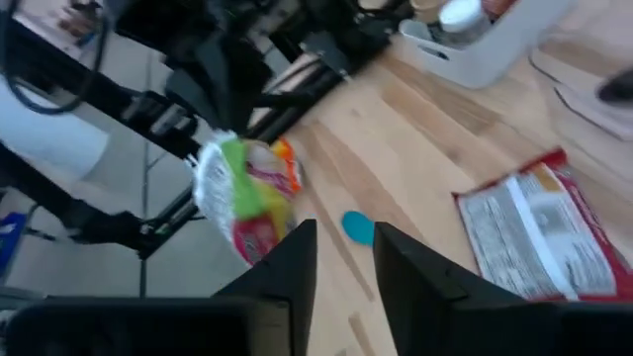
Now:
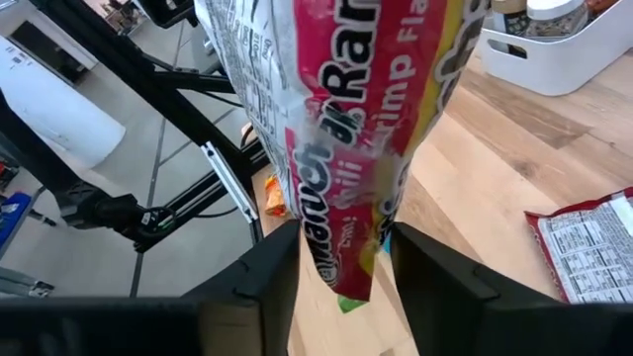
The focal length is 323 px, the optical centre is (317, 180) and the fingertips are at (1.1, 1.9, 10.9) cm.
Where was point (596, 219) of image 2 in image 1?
[496, 195]
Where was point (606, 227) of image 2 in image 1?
[502, 202]
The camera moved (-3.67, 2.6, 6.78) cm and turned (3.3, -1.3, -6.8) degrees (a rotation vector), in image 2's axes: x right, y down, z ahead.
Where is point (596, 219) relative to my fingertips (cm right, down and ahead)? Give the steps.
Match in image 1: (496, 195)
Lens distortion: small
Corrected for the turn = (496, 195) rotated by (-3.3, 1.3, 6.8) degrees = (503, 236)
Disparity in x = 503 - 596 = -93 px
Pixels from centre = 503 - 317 = 186 px
Depth = (focal length * move right - pixels from centre * move ahead) / disparity = (323 * (-3.67) - 186 * 6.78) / (-93) = (-1185.41 - 1261.08) / (-93) = -2446.49 / (-93) = 26.3 cm
Right of the camera: about 23.1 cm
Down from the camera: about 3.2 cm
From the fingertips = (right, down, depth) - fingertips = (23.1, 3.2, 26.3) - (1.1, 1.9, 10.9) = (22.0, 1.3, 15.4) cm
Between the fingers? no
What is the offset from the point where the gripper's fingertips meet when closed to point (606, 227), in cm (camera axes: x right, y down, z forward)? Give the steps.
Match in image 1: (502, 202)
Lens distortion: small
Corrected for the turn = (502, 202) rotated by (-3.3, 1.3, 6.8) degrees = (508, 244)
Disparity in x = 508 - 606 = -98 px
Pixels from centre = 508 - 317 = 191 px
Depth = (focal length * move right - pixels from centre * move ahead) / disparity = (323 * (-3.67) - 191 * 6.78) / (-98) = (-1185.41 - 1294.98) / (-98) = -2480.39 / (-98) = 25.3 cm
Right of the camera: about 23.0 cm
Down from the camera: about 3.8 cm
From the fingertips = (right, down, depth) - fingertips = (23.0, 3.8, 25.3) - (1.1, 1.9, 10.9) = (21.9, 1.9, 14.4) cm
Between the fingers? no
